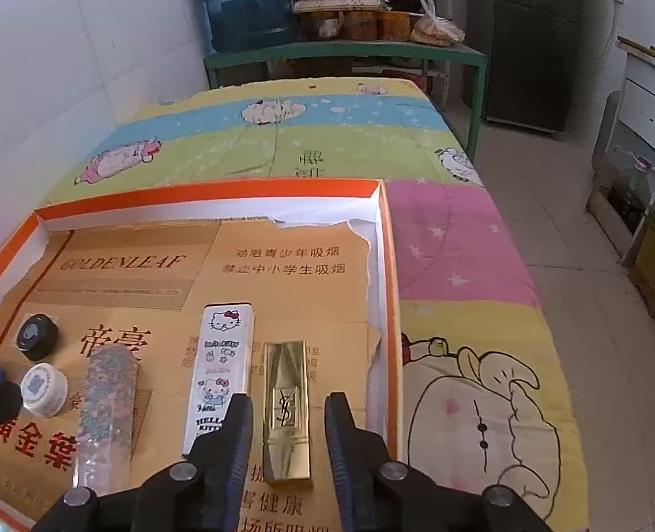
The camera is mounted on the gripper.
(1) Kindly provide the distance between the spot at [372, 221] and the spot at [263, 93]. Answer in inches. Round it. Use a full sentence.
Solution: The spot at [372, 221] and the spot at [263, 93] sit about 15 inches from each other.
(2) Please report the distance between the lens and the spot at [372, 221]. Answer in inches. Round it. Use a full sentence.
Solution: The scene depth at the spot at [372, 221] is 9 inches.
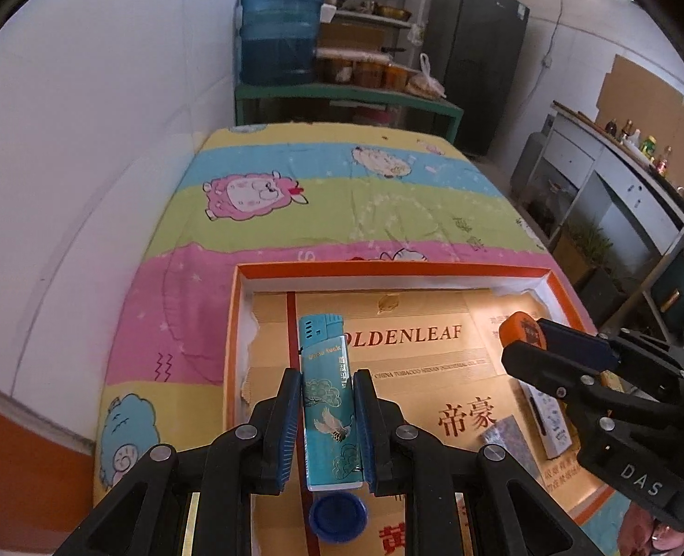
(3) Kindly provide the distance between the spot at [390, 131] and the spot at [409, 278]. Answer in inches. Round it. Use a full sentence.
Solution: The spot at [390, 131] and the spot at [409, 278] sit about 17 inches from each other.
(4) Please report the distance between the lens and the spot at [524, 274]. Answer in inches. Round it. Use a full sentence.
Solution: The scene depth at the spot at [524, 274] is 10 inches.
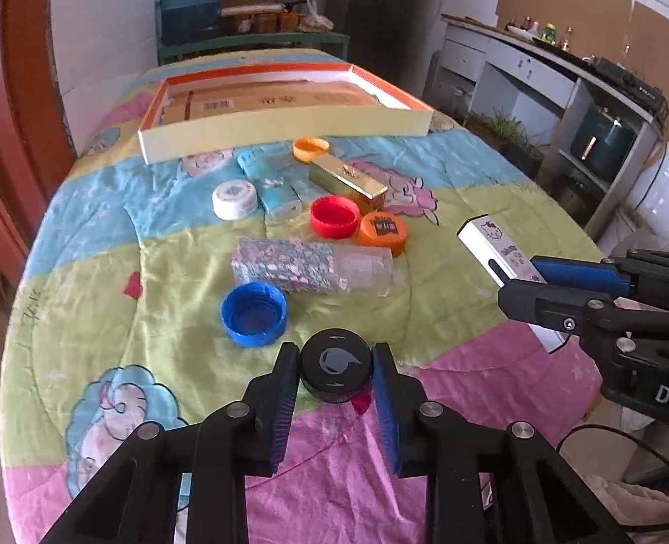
(5) Kindly provide the distance between the spot at [203, 171] and the spot at [222, 368]. Answer in inches. Round it. Use a full sentence.
Solution: The spot at [203, 171] and the spot at [222, 368] sit about 7 inches from each other.
(6) Please report the distance between the lens and the spot at [420, 89]. Answer in inches. Round it. Use a full sentence.
Solution: The scene depth at the spot at [420, 89] is 84 inches.
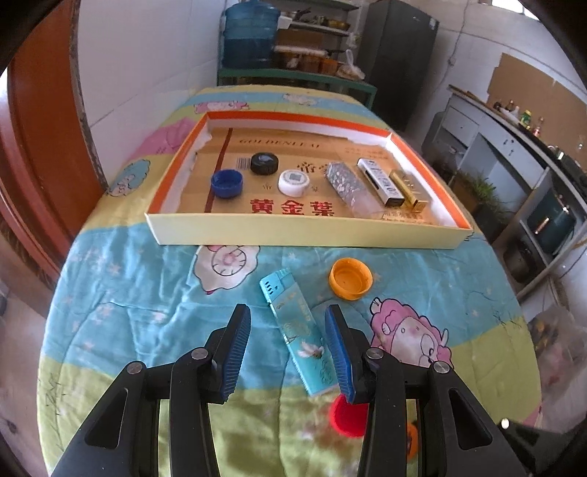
(7) Kindly provide the distance between the spot at [416, 386] and the spot at [456, 187]. Answer in inches. Round it. Use a full sentence.
Solution: The spot at [416, 386] and the spot at [456, 187] sit about 59 inches from each other.
(8) Please report the distance between the lens and the spot at [148, 353]. Answer in inches. Round it. Use a full sentence.
Solution: The scene depth at the spot at [148, 353] is 4 inches.
